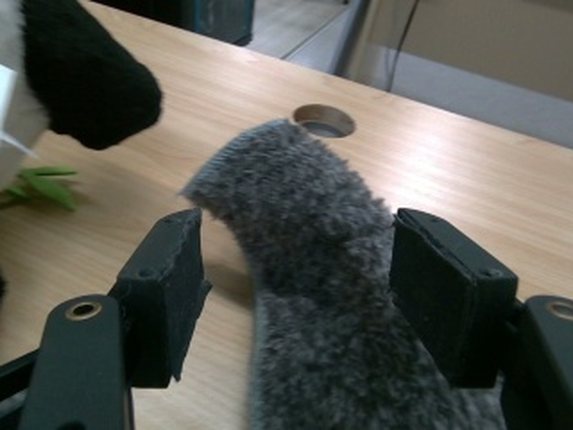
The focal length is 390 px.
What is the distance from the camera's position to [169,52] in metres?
0.353

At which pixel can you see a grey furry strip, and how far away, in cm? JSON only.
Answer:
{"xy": [308, 296], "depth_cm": 15.6}

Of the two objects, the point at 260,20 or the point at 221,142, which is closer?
the point at 221,142

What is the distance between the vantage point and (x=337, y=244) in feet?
0.478

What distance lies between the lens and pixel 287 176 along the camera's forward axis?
0.147 metres

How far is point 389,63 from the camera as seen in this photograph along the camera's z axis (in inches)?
60.60

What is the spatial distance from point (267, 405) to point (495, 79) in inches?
67.16

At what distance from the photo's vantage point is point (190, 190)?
15.5 cm

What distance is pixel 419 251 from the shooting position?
86 millimetres

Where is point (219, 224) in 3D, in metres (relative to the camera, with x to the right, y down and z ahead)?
(-0.036, 0.005, 0.207)

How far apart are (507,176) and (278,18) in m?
2.401

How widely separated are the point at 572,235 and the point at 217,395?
0.767ft

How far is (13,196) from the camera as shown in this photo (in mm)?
199

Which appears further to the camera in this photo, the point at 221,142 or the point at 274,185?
the point at 221,142

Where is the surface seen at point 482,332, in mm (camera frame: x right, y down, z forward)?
(35, 21, 71)

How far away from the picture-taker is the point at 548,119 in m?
1.582

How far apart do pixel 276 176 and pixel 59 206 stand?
0.415ft

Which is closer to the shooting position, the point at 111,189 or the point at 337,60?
the point at 111,189
